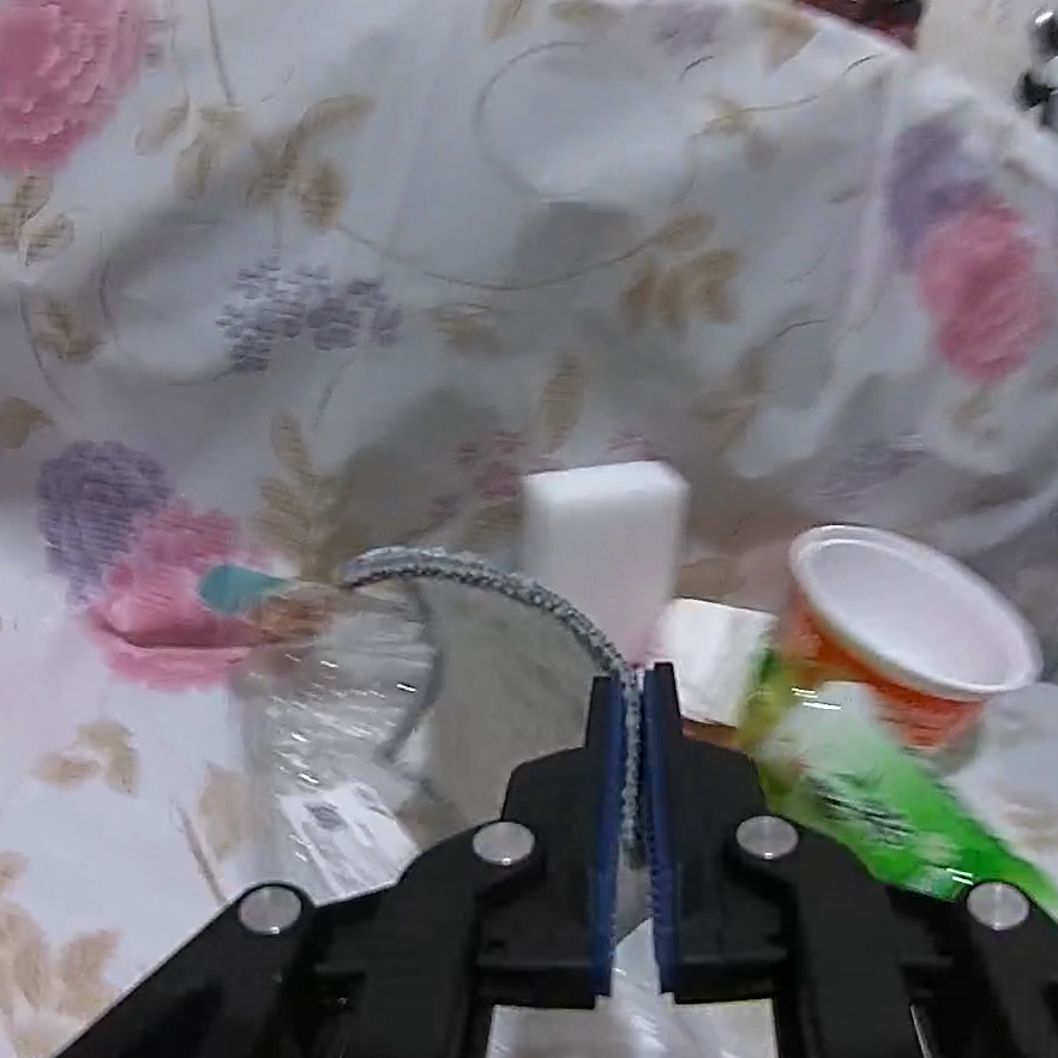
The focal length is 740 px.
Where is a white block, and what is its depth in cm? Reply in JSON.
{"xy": [602, 530], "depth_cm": 32.8}
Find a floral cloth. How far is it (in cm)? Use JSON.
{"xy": [329, 211], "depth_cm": 25.2}
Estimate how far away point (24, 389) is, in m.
0.242
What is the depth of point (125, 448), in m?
0.271
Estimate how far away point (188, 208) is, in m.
0.236
